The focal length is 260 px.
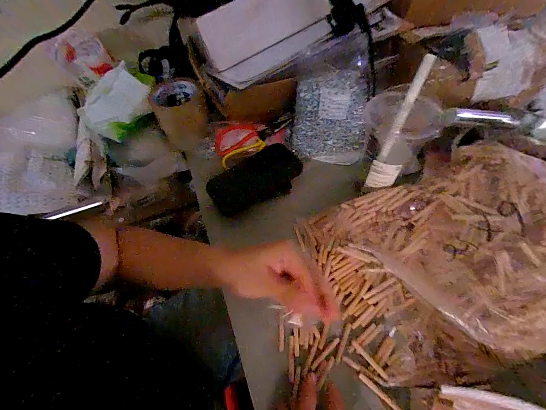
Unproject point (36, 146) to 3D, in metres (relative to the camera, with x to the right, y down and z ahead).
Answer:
(-0.472, -0.117, 0.509)

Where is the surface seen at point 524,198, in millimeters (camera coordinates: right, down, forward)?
(282, -7, 301)

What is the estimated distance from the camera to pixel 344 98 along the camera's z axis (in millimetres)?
401

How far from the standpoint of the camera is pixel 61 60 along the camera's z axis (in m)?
0.46

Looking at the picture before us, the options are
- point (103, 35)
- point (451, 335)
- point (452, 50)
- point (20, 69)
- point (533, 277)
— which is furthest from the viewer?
point (103, 35)

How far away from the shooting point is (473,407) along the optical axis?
0.29m

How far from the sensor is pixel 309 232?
40.1 centimetres

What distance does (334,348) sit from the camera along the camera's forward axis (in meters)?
0.33

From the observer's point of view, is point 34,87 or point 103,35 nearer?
point 34,87

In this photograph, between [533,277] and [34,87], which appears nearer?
[533,277]

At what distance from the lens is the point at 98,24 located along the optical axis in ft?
1.68

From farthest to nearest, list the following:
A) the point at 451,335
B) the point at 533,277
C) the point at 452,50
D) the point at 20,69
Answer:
the point at 20,69
the point at 452,50
the point at 451,335
the point at 533,277

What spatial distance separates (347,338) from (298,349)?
2.46 inches

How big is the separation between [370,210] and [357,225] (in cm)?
3.0

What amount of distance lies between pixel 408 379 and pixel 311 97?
15.66 inches

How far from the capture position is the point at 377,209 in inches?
15.06

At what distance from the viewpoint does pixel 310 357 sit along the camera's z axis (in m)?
0.33

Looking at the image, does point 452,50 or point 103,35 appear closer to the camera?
point 452,50

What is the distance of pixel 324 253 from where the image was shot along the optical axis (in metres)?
0.38

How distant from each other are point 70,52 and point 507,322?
75.1 cm

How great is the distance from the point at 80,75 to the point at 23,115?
0.14m

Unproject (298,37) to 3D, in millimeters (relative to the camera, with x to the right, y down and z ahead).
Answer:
(46, -312, 483)

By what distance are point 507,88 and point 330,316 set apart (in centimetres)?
44.0
